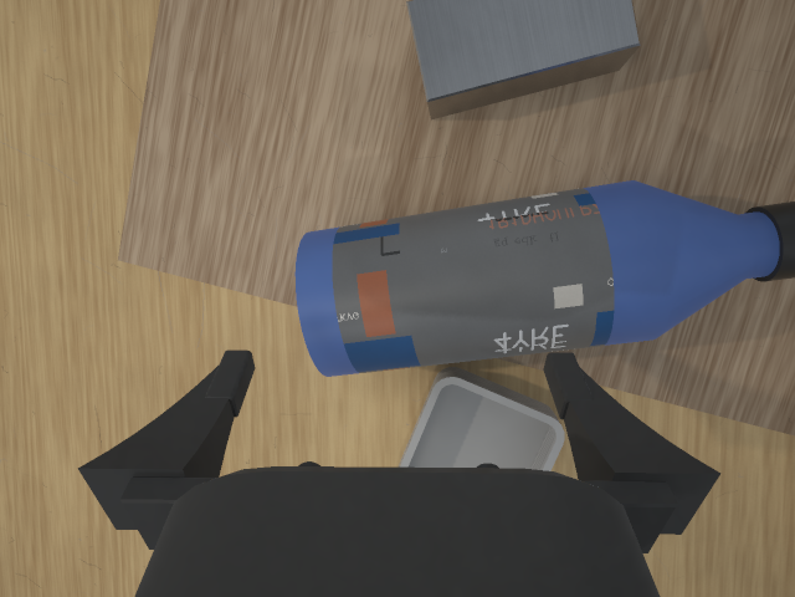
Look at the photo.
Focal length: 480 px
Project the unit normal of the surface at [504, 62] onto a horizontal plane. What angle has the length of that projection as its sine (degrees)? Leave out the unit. 0
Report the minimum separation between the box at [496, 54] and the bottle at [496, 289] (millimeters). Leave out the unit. 48
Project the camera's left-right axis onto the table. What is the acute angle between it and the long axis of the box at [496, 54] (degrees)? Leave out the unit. 12
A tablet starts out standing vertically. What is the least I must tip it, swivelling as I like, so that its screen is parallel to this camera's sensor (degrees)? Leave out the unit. 81
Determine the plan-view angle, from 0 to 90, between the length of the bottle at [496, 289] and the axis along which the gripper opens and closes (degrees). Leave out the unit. 9
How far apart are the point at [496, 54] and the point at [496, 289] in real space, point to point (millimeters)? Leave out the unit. 103
